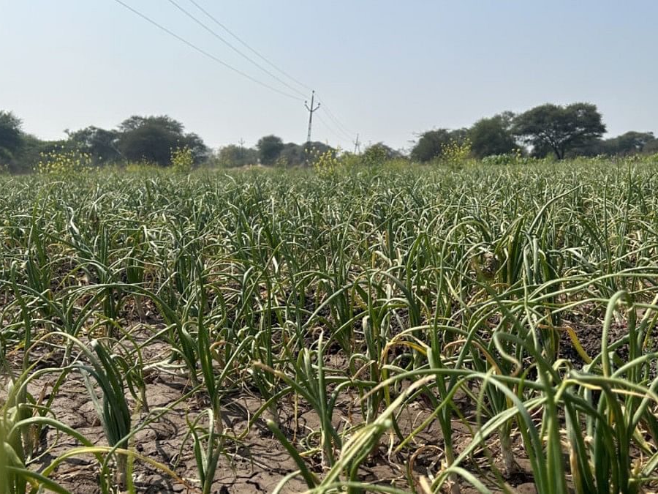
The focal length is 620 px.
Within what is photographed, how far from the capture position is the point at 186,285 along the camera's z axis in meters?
2.41

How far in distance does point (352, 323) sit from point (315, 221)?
1.53m

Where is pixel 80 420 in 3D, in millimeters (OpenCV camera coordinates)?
(-687, 481, 1762)

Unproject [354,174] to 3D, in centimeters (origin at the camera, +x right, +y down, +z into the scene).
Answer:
(34, -95, 809)

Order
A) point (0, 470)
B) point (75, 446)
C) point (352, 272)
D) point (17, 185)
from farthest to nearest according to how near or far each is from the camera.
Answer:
point (17, 185) > point (352, 272) > point (75, 446) > point (0, 470)

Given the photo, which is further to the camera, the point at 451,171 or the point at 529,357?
the point at 451,171

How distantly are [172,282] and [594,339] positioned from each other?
5.09 feet

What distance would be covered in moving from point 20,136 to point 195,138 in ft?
48.0

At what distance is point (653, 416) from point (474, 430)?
0.48 m

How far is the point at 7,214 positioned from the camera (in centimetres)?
366

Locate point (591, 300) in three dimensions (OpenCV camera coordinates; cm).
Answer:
(53, 11, 122)

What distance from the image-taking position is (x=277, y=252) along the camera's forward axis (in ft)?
8.81

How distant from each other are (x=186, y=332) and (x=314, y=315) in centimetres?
33

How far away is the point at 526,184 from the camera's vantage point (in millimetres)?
4624

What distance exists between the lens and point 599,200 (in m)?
2.77

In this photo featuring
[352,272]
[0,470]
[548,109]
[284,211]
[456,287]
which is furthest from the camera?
[548,109]

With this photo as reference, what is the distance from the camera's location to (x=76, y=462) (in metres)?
1.44

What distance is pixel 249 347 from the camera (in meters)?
1.78

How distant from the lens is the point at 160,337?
7.38 ft

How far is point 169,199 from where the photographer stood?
4.74m

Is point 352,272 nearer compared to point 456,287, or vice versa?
point 456,287

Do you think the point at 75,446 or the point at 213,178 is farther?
the point at 213,178

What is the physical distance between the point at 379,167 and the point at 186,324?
27.4 feet
